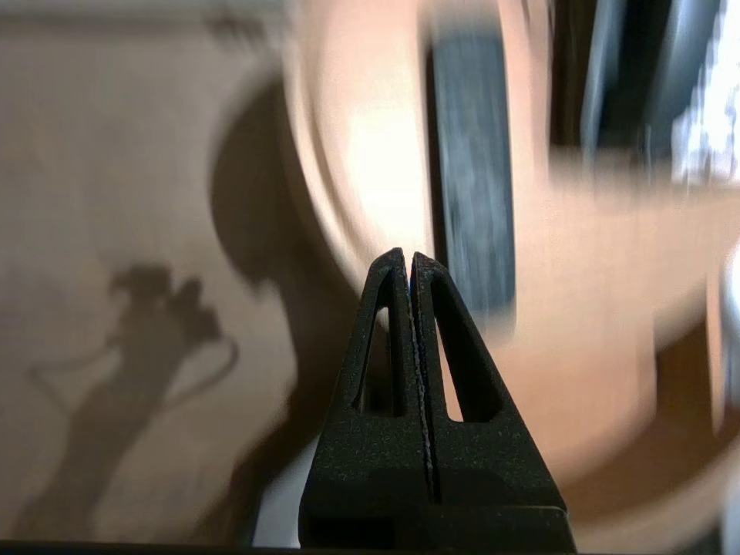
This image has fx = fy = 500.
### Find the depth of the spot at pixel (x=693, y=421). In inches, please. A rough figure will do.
roughly 18 in

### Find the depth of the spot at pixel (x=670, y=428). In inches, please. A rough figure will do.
roughly 19 in

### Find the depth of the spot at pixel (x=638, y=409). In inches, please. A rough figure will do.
roughly 20 in

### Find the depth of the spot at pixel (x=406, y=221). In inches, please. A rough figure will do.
roughly 13 in

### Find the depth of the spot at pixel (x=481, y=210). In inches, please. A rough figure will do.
roughly 13 in

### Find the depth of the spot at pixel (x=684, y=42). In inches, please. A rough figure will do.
roughly 11 in

